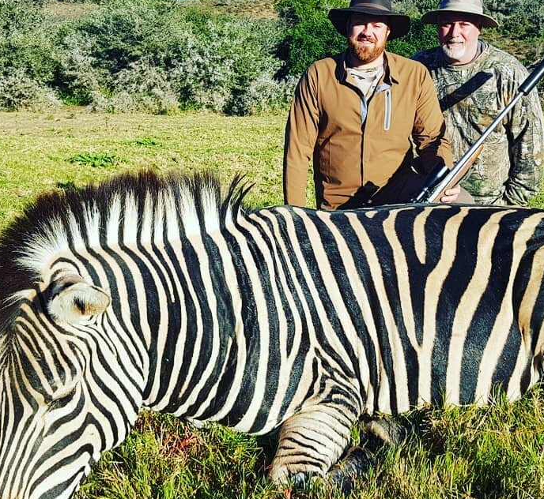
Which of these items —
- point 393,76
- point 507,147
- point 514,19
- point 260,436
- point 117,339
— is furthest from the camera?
point 514,19

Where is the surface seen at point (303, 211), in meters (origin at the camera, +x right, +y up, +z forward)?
(0.17, 0.21, 3.19)

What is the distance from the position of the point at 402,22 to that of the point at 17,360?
3724 millimetres

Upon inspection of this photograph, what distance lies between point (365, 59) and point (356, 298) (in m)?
2.12

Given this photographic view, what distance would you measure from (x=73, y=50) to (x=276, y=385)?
2556cm

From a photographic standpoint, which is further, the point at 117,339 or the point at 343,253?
the point at 343,253

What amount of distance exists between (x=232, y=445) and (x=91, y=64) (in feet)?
83.5

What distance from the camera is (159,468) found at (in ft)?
8.93

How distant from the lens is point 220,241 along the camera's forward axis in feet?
9.48

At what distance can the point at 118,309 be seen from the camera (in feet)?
8.22

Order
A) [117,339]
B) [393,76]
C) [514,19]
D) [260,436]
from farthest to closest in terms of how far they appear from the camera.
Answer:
1. [514,19]
2. [393,76]
3. [260,436]
4. [117,339]

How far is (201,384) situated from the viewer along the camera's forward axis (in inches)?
107

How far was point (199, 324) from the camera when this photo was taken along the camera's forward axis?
106 inches

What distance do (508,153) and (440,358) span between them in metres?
3.40

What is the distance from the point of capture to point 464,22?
5072 mm

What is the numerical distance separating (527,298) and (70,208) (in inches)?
86.5

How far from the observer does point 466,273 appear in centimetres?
294

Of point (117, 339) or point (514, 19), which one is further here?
point (514, 19)

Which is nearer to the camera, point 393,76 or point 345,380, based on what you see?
point 345,380

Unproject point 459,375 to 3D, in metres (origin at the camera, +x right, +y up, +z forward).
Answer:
(0.93, -0.62, 2.89)

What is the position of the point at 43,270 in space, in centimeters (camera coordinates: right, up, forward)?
(-91, -8, 244)

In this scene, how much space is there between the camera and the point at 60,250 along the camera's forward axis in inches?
100

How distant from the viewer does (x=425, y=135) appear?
184 inches
